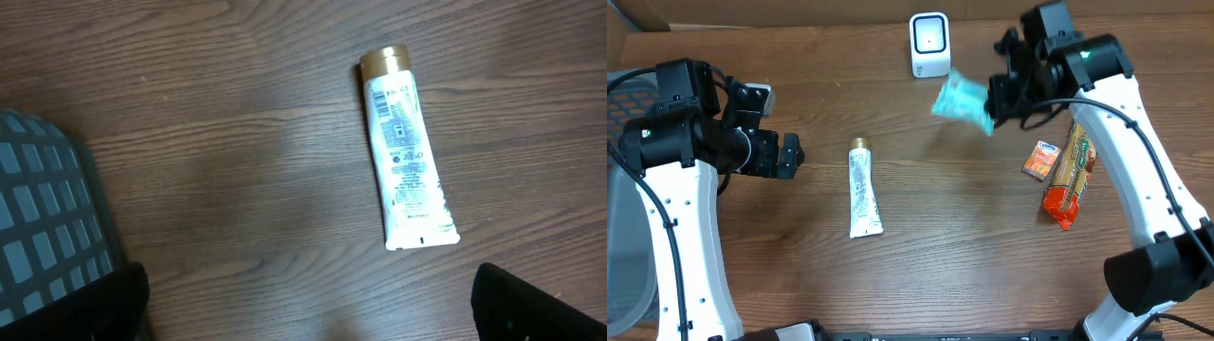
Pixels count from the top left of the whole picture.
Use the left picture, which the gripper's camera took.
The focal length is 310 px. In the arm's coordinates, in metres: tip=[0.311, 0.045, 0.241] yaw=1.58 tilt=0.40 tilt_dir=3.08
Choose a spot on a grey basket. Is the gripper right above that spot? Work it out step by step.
Grey basket: at (47, 227)
Where the gripper would land: (297, 189)
Offset right in the image ~ -0.183 m
Offset up in the image ~ -0.016 m
Image right, in the arm's axes = (cos(yaw), sin(yaw)) = (cos(1.58), sin(1.58)) = (-0.009, 1.000)
Image up, in the arm's axes = (-sin(yaw), cos(yaw)) = (-1.000, -0.009)
Move = offset right * image right + offset up * image up = -0.183 * (-0.009, 1.000) + (-0.016) * (-1.000, -0.009) = (0.018, -0.183) m
New position = tip + move = (0.311, 0.045) + (0.018, -0.183) = (0.329, -0.138) m
Distance to move = sqrt(0.018**2 + (-0.183)**2) = 0.184 m
Lined up (within 0.02 m)? 0.184 >= 0.02, so no
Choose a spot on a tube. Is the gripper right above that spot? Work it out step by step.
Tube: at (405, 151)
Where the gripper would land: (297, 189)
Offset right in the image ~ 0.105 m
Offset up in the image ~ 0.042 m
Image right, in the arm's axes = (cos(yaw), sin(yaw)) = (cos(1.58), sin(1.58)) = (-0.009, 1.000)
Image up, in the arm's axes = (-sin(yaw), cos(yaw)) = (-1.000, -0.009)
Move = offset right * image right + offset up * image up = 0.105 * (-0.009, 1.000) + 0.042 * (-1.000, -0.009) = (-0.043, 0.105) m
New position = tip + move = (0.311, 0.045) + (-0.043, 0.105) = (0.268, 0.150) m
Distance to move = sqrt((-0.043)**2 + 0.105**2) = 0.113 m
Lined up (within 0.02 m)? 0.113 >= 0.02, so no
